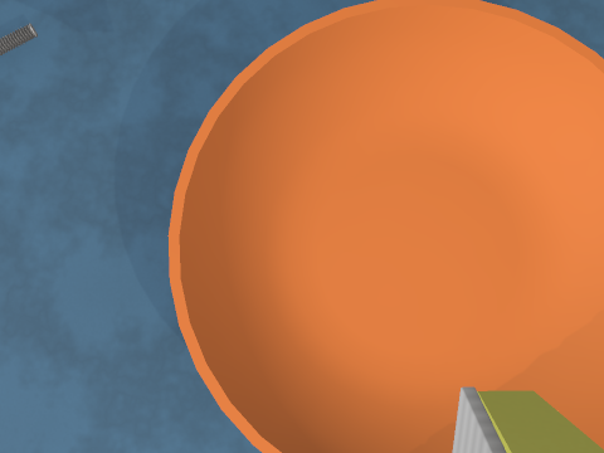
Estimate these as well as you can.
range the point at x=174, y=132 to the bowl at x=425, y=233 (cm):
8
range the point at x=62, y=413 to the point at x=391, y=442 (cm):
10
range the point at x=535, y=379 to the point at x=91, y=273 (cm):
13
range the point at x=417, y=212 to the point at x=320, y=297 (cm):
4
